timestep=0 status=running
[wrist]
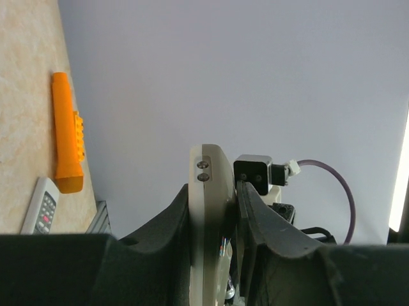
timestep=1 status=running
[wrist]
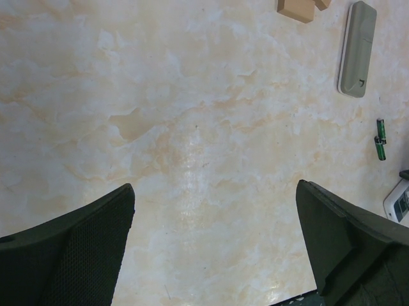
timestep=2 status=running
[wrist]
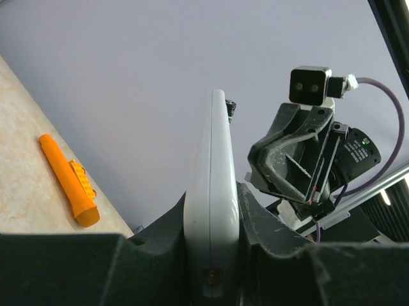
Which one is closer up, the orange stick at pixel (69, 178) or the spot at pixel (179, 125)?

orange stick at pixel (69, 178)

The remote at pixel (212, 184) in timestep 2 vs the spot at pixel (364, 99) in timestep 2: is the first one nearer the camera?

yes

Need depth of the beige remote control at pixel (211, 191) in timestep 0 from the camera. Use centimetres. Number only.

11.3

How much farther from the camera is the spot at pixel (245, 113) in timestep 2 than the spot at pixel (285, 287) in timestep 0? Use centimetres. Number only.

77.1

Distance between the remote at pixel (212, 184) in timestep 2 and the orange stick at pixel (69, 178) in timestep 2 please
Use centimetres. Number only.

61.3

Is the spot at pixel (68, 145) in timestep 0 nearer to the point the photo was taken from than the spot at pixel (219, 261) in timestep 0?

no

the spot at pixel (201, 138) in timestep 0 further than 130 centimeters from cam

no

